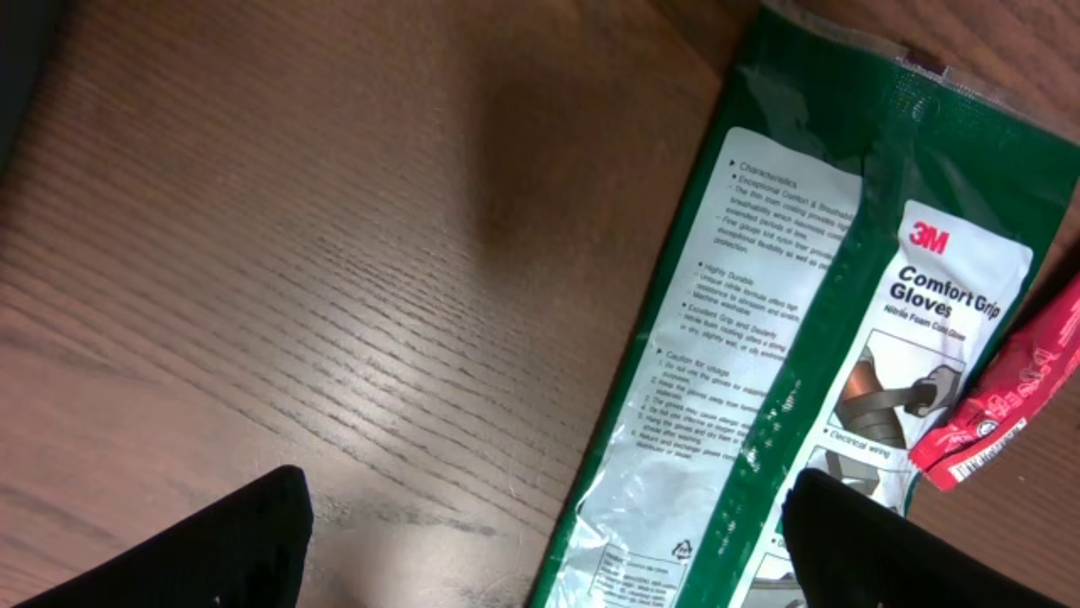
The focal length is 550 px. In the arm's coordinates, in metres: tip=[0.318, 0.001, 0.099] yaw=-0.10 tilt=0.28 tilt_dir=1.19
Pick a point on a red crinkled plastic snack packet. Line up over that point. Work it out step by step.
Red crinkled plastic snack packet: at (1033, 365)
Going straight down, the gripper lands at: (517, 341)
Error right in the picture ≈ 0.191 m
Error up in the picture ≈ -0.007 m
Picture right, in the arm's axes = (cos(yaw), sin(yaw)) = (cos(-0.10), sin(-0.10)) = (0.995, -0.100)
Picture up, in the arm's axes = (-sin(yaw), cos(yaw)) = (0.100, 0.995)
Move = error right · picture right + error up · picture up = 0.191 · (0.995, -0.100) + (-0.007) · (0.100, 0.995) = (0.189, -0.026) m
Goal = tip + move = (0.318, 0.001) + (0.189, -0.026) = (0.507, -0.025) m
Length of the move = √(0.189² + (-0.026)²) = 0.191 m
Lined up to begin with (within 0.02 m)? 0.191 ≥ 0.02, so no
